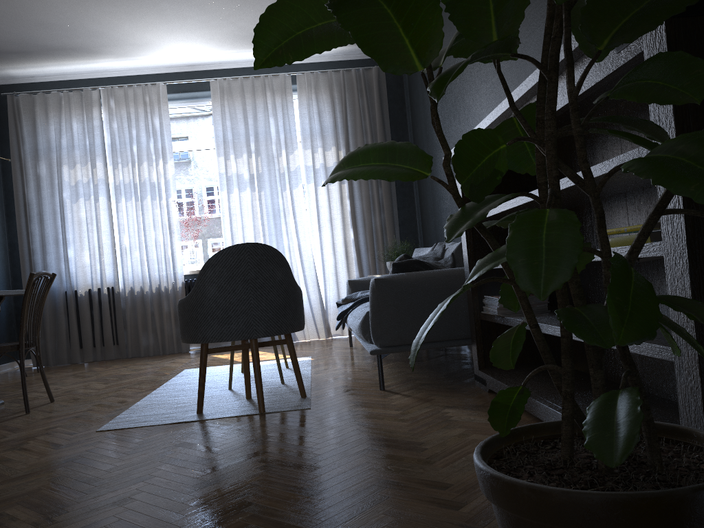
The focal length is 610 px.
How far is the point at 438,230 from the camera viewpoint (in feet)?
18.3

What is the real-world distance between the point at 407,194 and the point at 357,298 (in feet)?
7.14

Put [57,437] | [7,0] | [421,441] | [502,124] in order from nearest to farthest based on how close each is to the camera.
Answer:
[502,124], [421,441], [57,437], [7,0]

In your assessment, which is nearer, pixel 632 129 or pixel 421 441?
pixel 632 129

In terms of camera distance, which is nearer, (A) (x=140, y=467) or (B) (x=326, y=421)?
(A) (x=140, y=467)

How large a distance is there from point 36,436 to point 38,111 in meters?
4.48

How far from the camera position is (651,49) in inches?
51.7

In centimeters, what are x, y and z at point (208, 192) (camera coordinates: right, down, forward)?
(-157, -89, 667)

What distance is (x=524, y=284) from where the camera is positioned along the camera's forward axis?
76cm

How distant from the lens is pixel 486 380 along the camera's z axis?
9.43ft

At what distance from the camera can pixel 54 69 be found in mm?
6210

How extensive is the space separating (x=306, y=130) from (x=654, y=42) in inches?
208

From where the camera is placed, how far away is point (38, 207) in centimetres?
616

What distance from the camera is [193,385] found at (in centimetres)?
395

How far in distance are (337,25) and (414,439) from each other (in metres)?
1.52

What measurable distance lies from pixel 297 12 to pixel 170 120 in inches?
236

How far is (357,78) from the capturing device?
640 centimetres

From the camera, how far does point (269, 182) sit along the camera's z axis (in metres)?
6.31

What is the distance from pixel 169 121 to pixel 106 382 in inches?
117

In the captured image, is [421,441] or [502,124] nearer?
[502,124]

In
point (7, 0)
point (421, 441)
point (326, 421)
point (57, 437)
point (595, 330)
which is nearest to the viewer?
point (595, 330)

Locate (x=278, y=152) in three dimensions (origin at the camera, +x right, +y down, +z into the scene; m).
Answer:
(-0.76, -1.24, 6.28)

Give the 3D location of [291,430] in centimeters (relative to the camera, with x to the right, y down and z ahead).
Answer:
(-25, 64, 249)
